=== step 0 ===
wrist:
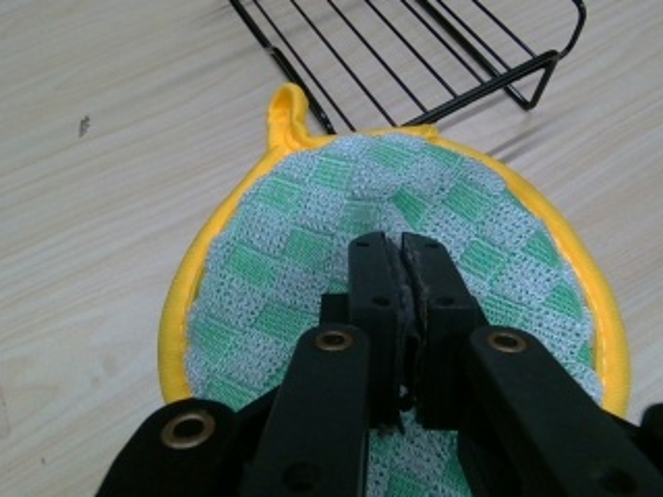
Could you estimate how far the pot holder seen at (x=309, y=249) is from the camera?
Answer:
approximately 131 mm
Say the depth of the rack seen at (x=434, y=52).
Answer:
approximately 278 mm
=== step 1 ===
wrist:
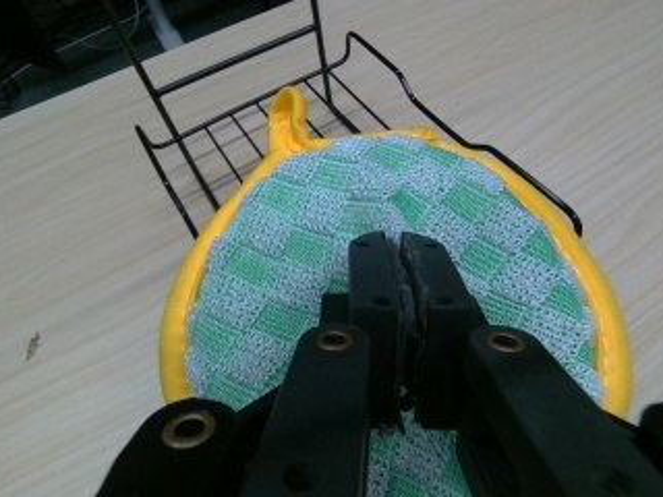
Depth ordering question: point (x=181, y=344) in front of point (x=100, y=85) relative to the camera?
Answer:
yes
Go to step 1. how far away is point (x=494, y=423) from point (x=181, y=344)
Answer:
approximately 91 mm
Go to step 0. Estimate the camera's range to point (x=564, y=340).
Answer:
approximately 104 mm
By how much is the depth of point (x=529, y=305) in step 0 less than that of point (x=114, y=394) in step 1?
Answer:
118 mm
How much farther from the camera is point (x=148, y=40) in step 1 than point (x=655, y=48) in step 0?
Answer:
1327 mm
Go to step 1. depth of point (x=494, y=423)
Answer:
approximately 63 mm
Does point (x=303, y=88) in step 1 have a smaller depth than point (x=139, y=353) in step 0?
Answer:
no
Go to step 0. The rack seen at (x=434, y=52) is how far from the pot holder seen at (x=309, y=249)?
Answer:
approximately 204 mm
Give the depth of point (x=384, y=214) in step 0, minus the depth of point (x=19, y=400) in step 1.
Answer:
-100 mm
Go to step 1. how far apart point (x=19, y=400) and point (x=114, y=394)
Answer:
approximately 50 mm
